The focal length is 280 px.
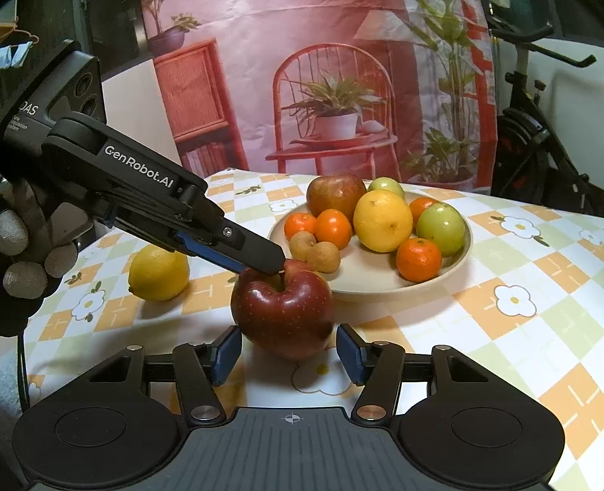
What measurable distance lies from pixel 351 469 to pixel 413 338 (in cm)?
15.3

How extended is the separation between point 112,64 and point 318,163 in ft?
3.796

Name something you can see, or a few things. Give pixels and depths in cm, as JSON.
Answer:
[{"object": "lemon", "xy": [159, 273], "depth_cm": 23.5}]

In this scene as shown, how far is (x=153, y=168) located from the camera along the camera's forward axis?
10.2 cm

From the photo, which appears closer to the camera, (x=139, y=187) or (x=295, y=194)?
(x=139, y=187)

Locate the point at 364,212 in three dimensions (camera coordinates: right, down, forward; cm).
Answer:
(6.4, -4.4, 23.0)

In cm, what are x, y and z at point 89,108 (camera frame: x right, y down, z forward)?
(-13.7, -10.7, 13.4)

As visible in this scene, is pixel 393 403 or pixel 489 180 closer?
pixel 393 403

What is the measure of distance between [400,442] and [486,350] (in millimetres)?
149

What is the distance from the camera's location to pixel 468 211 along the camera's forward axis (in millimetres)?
303

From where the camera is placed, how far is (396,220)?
0.712ft

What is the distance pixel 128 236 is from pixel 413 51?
1017 millimetres

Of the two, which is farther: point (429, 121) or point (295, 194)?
point (429, 121)

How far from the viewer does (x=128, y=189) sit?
4.03 inches

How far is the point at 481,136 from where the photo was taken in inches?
34.01

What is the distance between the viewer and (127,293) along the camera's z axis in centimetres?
28.9

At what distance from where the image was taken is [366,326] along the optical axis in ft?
0.636

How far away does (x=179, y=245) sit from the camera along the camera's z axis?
0.182m
